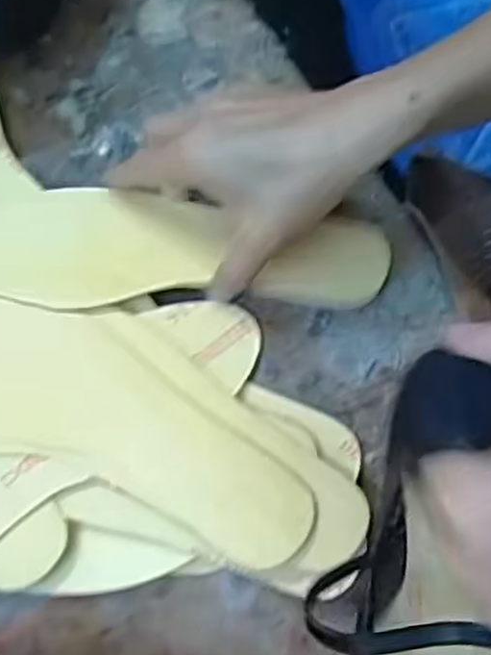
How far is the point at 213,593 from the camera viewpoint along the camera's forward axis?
38.8cm

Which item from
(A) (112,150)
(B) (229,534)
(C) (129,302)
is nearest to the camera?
(B) (229,534)

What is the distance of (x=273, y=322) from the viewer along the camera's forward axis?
42.0 cm

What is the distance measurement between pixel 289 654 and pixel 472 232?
306 millimetres

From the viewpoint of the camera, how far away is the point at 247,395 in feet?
1.324

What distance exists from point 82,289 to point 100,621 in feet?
0.575

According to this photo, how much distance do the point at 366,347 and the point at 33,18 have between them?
0.289 m

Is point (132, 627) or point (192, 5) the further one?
point (192, 5)

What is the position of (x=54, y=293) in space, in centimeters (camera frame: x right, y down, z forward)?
(-10.2, -1.8, 41.5)

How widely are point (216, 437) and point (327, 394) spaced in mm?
65

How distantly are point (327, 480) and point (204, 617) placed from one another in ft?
0.316

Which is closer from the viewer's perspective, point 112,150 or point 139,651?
point 139,651

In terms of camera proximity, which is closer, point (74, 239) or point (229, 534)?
point (229, 534)

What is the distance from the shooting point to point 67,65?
1.564 ft

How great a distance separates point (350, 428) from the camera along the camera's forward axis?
1.321 ft

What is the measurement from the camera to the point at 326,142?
13.58 inches

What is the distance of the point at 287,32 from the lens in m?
1.234

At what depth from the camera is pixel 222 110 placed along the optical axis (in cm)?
37.0

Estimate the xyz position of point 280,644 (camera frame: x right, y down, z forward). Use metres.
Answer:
(0.018, 0.164, 0.382)

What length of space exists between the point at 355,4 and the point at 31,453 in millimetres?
1037

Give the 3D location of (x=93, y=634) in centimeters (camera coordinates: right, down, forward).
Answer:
(-7.8, 15.9, 38.9)

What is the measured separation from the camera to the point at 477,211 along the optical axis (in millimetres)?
540

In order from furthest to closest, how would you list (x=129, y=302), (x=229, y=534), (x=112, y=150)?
1. (x=112, y=150)
2. (x=129, y=302)
3. (x=229, y=534)
